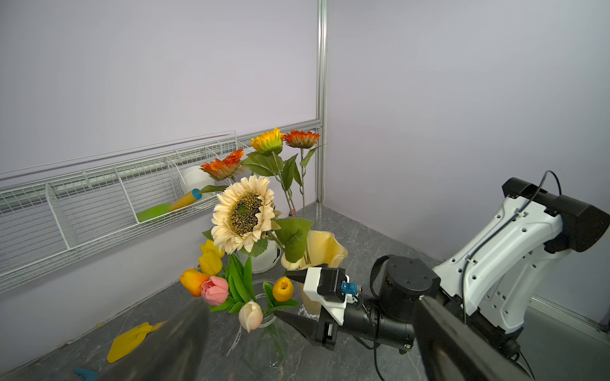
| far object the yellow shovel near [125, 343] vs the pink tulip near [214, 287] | the yellow shovel |
